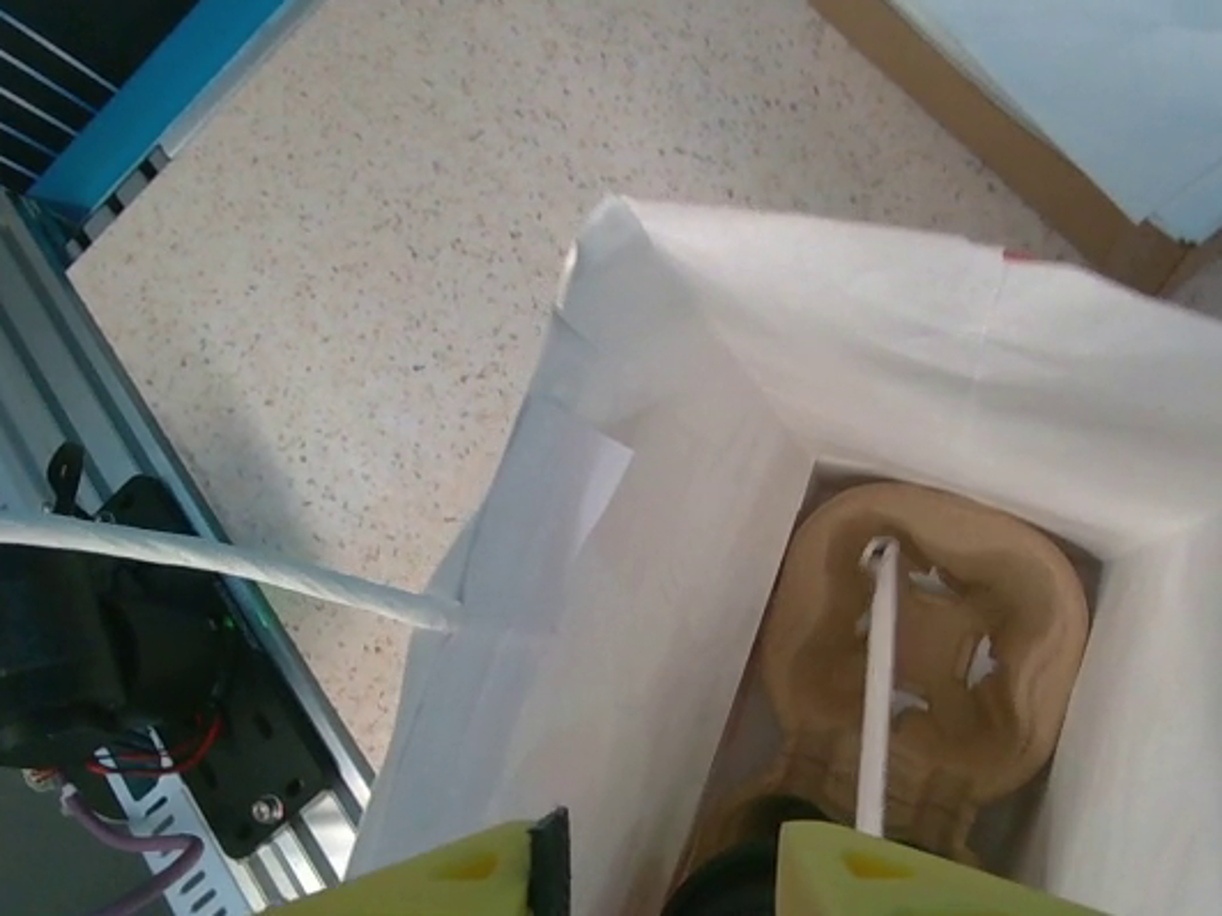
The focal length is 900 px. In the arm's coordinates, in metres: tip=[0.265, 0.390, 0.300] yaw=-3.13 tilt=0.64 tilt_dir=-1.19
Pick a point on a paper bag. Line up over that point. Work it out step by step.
Paper bag: pixel (730, 353)
Where the gripper would land: (843, 708)
Offset right in the picture ≈ -0.009 m
Offset up in the picture ≈ 0.083 m
Picture right, in the arm's axes = (cos(yaw), sin(yaw)) = (cos(-3.13), sin(-3.13)) = (-1.000, -0.012)
Picture up, in the arm's axes = (-sin(yaw), cos(yaw)) = (0.012, -1.000)
Move = offset right × picture right + offset up × picture up = -0.009 × (-1.000, -0.012) + 0.083 × (0.012, -1.000) = (0.010, -0.083) m
Target = tip + move = (0.265, 0.390) + (0.010, -0.083) = (0.275, 0.307) m
Distance to move = √(0.010² + (-0.083)²) = 0.084 m
Lined up before moving (within 0.02 m)? 0.084 ≥ 0.02, so no
